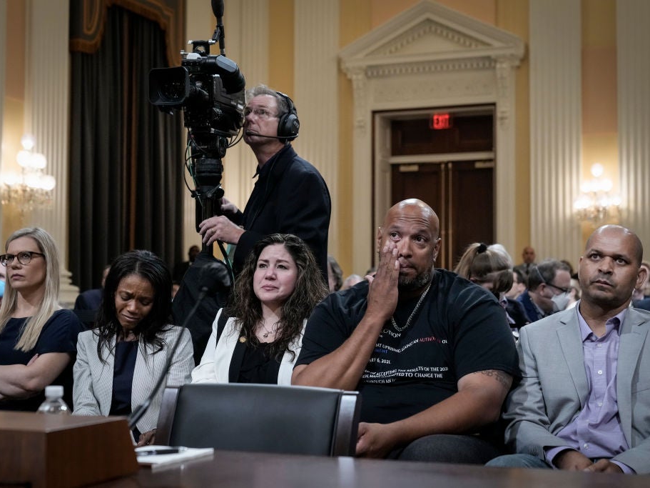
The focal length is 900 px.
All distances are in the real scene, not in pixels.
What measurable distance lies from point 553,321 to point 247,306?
0.99 meters

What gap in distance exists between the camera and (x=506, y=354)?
8.32 feet

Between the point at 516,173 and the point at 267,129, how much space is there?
289 inches

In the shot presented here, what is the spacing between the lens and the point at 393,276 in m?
2.61

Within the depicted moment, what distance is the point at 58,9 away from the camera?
8701mm

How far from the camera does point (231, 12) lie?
1095 cm

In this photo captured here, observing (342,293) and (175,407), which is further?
(342,293)

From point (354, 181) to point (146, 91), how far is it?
8.40 ft

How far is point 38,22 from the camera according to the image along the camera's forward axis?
8519 millimetres

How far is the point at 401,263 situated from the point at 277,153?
0.76 meters

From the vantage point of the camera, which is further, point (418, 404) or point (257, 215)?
point (257, 215)

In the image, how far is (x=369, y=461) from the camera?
146cm

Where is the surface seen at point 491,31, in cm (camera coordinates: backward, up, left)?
(-1004, 235, -185)

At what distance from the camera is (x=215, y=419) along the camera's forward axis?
1.78 m

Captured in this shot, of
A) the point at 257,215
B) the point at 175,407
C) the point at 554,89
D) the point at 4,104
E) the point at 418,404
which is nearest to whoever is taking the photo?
the point at 175,407

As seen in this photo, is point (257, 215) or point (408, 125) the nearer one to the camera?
point (257, 215)

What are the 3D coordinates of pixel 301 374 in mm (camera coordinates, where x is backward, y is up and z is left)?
(-2614, -378, 68)

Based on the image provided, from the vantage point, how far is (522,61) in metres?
10.1

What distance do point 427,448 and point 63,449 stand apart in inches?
49.6

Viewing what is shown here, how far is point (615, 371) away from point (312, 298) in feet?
3.19

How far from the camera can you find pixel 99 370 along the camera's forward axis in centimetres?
304

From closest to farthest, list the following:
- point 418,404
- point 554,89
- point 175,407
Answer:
point 175,407, point 418,404, point 554,89

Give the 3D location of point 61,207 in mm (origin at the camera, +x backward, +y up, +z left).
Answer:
(-8671, 351, 2548)
